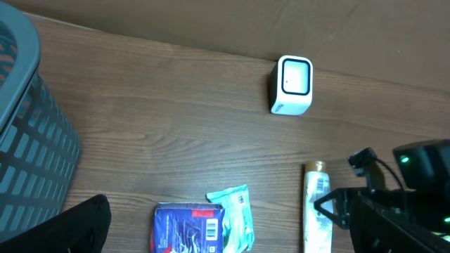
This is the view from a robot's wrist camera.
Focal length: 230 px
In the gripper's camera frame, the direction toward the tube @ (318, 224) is down.
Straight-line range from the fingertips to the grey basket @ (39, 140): 30.3 centimeters.
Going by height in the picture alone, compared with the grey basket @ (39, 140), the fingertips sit lower.
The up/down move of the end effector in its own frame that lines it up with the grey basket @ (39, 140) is 6.8 centimeters down.
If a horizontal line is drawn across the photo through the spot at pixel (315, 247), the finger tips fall above it.
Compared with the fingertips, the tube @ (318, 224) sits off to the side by 18.3 centimeters to the right.
